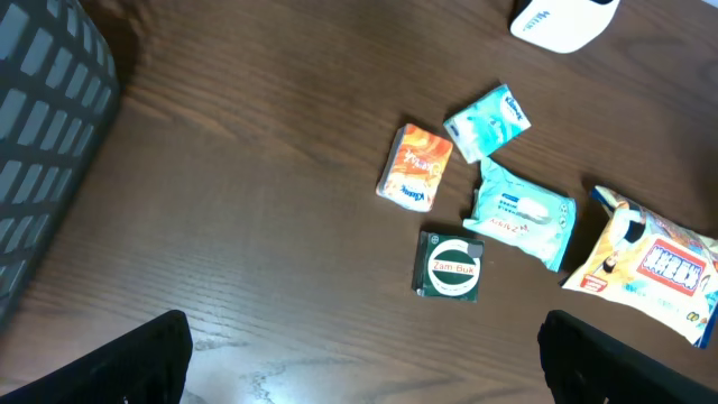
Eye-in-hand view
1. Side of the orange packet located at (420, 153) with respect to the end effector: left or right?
Right, no doubt.
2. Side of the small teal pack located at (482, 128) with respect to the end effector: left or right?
Right, no doubt.
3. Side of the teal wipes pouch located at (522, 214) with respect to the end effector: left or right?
Right, no doubt.
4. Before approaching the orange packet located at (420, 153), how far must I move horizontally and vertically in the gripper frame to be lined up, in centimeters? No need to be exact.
Move 6cm right and 4cm down.
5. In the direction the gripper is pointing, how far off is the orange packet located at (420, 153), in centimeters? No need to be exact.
Roughly 27cm ahead of the tips.
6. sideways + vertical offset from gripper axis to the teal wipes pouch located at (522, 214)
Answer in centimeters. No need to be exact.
Move the gripper 16cm right and 10cm down.
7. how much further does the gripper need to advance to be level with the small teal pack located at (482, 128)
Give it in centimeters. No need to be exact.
Looks like 29cm.
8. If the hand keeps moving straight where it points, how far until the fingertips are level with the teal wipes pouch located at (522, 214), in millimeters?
Around 256mm forward.
